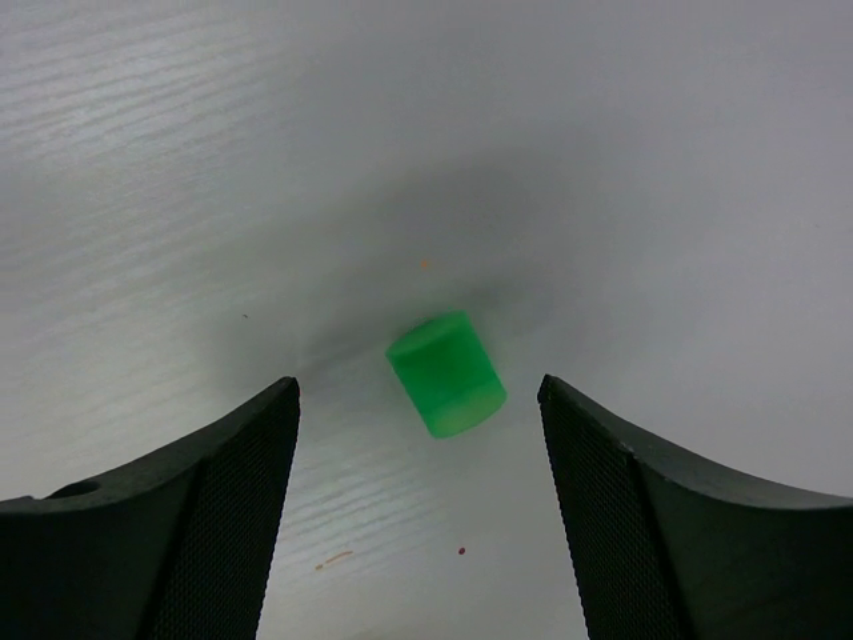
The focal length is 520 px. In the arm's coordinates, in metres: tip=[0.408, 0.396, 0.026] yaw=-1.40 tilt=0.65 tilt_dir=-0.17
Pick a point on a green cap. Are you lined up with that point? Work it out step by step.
Green cap: pixel (440, 360)
Going straight down, the gripper lands at: (415, 390)
Offset right in the picture ≈ 0.008 m
Offset up in the picture ≈ 0.009 m
Picture right, in the arm's axes = (cos(yaw), sin(yaw)) = (cos(-1.40), sin(-1.40)) = (0.170, -0.985)
Picture up, in the arm's axes = (-sin(yaw), cos(yaw)) = (0.985, 0.170)
Move = offset right × picture right + offset up × picture up = 0.008 × (0.170, -0.985) + 0.009 × (0.985, 0.170) = (0.010, -0.006) m
Target = tip + move = (0.408, 0.396) + (0.010, -0.006) = (0.418, 0.390) m
Distance to move = √(0.010² + (-0.006)²) = 0.012 m
Lined up (within 0.02 m)? 0.012 < 0.02, so yes
